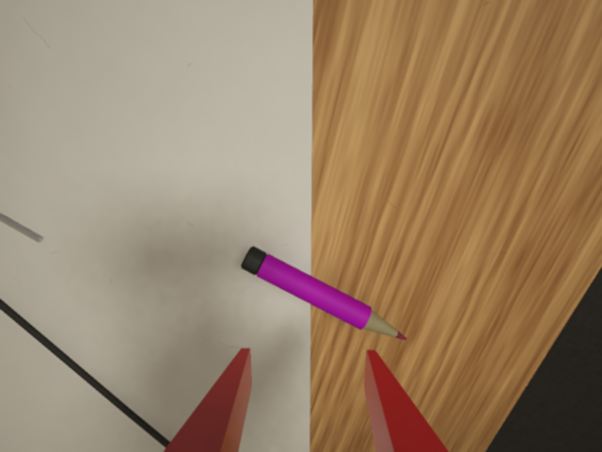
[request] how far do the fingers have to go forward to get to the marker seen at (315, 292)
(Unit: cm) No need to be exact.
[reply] around 6 cm
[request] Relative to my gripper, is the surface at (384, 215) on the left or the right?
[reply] right
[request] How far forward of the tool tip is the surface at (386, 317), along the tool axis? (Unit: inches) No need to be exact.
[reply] around 3 in
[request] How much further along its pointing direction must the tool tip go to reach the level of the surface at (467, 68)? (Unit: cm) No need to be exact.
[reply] around 5 cm
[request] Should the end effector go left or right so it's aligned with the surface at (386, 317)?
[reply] right
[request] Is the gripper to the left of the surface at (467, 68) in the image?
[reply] yes
